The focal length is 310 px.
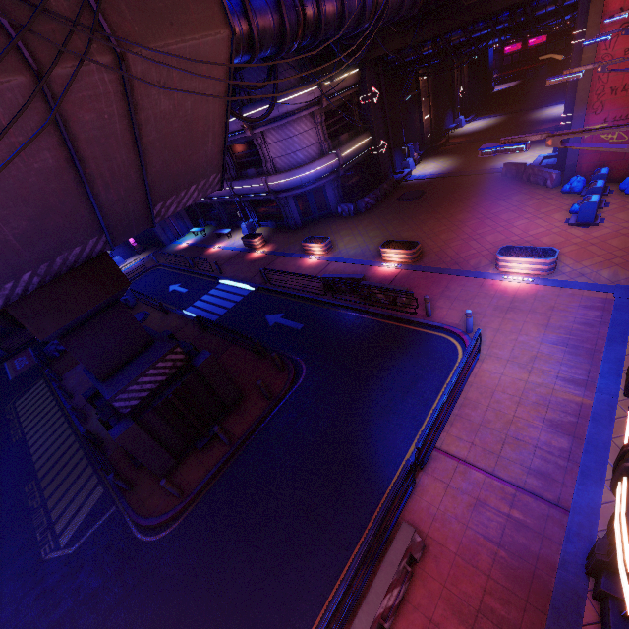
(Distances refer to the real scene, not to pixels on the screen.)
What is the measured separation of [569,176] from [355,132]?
1574 cm

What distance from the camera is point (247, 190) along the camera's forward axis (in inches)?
1046

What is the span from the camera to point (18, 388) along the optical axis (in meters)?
20.5

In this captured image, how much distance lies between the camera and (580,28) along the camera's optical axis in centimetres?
1619

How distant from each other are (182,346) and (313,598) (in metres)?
9.51

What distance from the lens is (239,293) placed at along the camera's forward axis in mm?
21391

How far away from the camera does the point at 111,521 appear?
10953 mm

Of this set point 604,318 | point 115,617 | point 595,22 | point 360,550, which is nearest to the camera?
point 360,550

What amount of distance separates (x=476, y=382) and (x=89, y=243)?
12.4 meters

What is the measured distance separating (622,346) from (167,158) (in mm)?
14758

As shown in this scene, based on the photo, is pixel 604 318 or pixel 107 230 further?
pixel 604 318

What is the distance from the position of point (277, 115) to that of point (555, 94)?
33700mm

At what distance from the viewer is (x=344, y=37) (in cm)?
1403

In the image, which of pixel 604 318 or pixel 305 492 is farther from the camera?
pixel 604 318

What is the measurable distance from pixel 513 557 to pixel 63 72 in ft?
42.6

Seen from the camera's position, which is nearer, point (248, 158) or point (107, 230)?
point (107, 230)

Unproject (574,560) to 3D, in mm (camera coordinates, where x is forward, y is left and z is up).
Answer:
(6652, -5499, -5208)

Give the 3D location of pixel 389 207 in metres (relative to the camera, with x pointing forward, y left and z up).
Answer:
(24.38, -5.83, 8.26)

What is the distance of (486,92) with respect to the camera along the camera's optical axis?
43.4 m

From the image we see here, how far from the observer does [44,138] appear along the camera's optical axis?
5820 millimetres

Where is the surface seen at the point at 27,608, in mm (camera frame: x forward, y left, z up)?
(9539, 8719, -8928)

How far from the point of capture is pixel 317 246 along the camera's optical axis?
2136 centimetres

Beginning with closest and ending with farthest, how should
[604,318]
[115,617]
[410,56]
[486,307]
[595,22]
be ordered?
[115,617] → [604,318] → [486,307] → [595,22] → [410,56]
